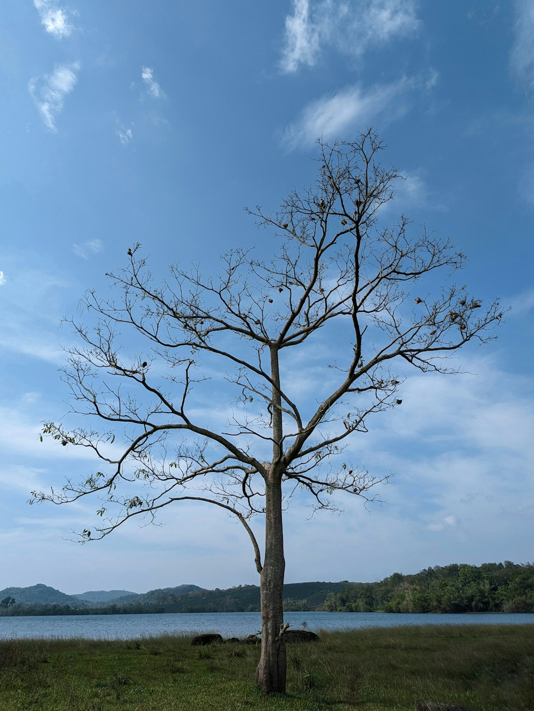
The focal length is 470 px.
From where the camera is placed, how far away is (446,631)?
24.7 meters

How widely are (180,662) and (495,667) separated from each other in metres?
9.09

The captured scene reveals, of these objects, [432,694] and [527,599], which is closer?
[432,694]

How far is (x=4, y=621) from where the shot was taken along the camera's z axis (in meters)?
77.4

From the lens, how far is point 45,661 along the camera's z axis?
1366 cm

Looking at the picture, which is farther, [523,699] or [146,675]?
[146,675]

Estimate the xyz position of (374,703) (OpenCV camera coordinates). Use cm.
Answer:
(207, 670, 909)

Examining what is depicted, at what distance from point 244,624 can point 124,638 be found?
1225 inches

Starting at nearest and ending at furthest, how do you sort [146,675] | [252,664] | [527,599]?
[146,675] < [252,664] < [527,599]

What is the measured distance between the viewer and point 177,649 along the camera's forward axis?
17.9m

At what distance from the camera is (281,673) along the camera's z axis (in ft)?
31.6

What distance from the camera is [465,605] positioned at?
74.0 m

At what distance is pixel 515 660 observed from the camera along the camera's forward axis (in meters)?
13.1

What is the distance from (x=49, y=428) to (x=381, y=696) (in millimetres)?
8807

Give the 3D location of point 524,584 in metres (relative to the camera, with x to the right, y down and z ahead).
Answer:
(39.73, 35.38, 72.85)

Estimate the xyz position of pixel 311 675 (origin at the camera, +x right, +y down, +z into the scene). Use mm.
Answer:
(1021, 7373, 10883)

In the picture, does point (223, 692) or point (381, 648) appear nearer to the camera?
point (223, 692)

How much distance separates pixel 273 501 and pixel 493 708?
546 cm

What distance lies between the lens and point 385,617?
6499 centimetres

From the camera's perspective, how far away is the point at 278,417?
454 inches

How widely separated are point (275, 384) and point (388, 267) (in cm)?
390

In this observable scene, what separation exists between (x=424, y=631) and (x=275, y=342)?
21.5 m

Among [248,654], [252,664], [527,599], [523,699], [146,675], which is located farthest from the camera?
[527,599]
